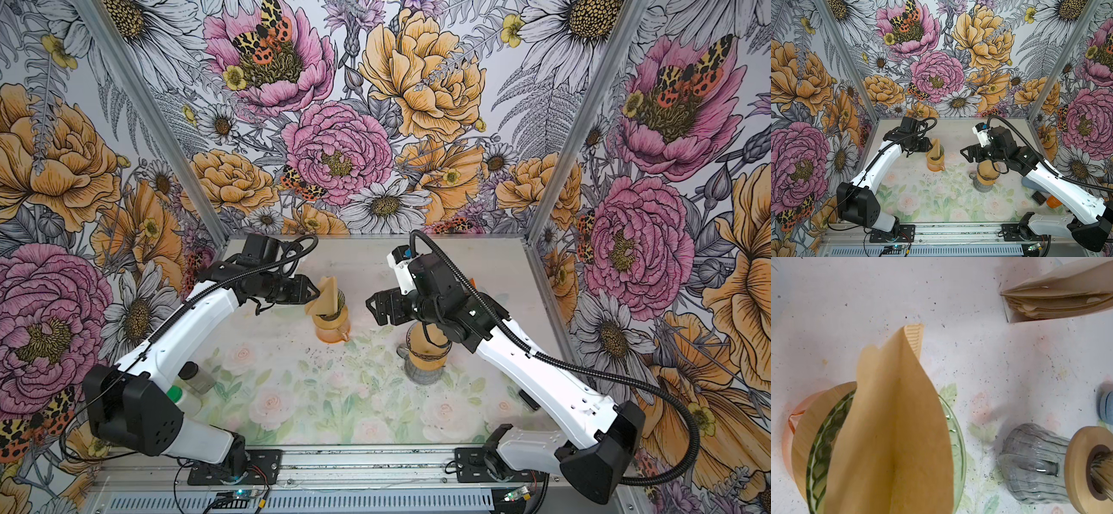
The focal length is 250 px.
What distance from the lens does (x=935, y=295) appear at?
362mm

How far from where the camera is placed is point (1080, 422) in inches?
20.58

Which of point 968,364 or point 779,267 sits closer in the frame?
point 779,267

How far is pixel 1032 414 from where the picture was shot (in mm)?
452

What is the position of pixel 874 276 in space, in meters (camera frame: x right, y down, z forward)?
(-0.086, -0.128, 0.311)

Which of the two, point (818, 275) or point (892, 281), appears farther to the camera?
point (892, 281)

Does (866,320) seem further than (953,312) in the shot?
No

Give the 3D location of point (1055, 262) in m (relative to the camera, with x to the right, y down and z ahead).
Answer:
(0.202, -0.211, 0.525)

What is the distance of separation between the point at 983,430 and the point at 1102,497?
0.15 m

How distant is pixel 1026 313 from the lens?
0.42m

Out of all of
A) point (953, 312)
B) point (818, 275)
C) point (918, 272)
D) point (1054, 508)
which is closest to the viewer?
point (818, 275)

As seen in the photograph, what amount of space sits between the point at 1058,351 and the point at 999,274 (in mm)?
171

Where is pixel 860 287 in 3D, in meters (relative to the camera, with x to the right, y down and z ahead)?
(-0.101, -0.112, 0.298)

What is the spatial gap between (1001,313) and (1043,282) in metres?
0.07

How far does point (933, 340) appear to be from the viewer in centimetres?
35.2

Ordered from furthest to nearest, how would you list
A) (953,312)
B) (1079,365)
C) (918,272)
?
(1079,365) → (953,312) → (918,272)

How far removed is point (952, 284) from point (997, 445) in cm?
23.2

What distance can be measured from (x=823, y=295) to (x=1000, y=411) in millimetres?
294

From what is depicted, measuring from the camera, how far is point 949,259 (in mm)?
383

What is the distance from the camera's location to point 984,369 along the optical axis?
1.316 feet

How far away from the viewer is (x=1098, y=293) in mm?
414

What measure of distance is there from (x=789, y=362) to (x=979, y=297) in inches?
11.41

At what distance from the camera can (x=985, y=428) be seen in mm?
391
